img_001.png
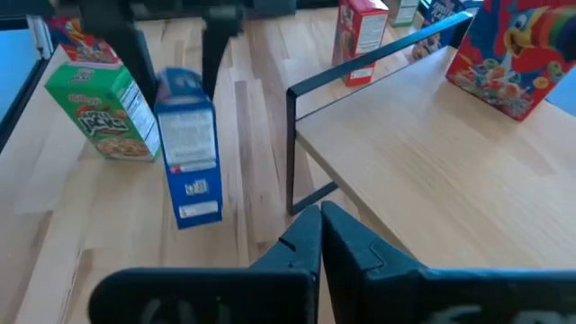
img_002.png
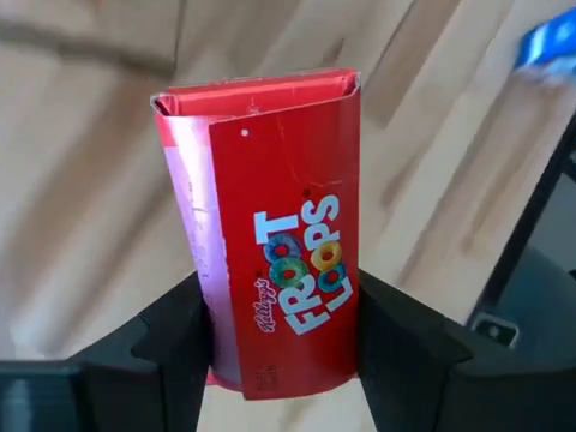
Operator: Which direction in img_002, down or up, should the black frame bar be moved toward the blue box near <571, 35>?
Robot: Up.
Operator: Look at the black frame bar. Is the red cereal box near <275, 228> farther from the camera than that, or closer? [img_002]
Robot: Closer.
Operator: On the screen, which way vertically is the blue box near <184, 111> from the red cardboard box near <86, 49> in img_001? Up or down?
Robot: Down.
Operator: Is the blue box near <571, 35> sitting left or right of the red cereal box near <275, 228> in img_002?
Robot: Right.
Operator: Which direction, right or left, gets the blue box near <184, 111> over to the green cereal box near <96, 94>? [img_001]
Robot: Left.
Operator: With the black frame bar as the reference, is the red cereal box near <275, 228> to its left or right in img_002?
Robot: Left.
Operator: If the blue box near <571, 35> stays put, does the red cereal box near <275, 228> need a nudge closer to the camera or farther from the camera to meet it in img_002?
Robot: Farther.
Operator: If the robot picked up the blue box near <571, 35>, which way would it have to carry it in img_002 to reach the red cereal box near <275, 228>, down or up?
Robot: Down.
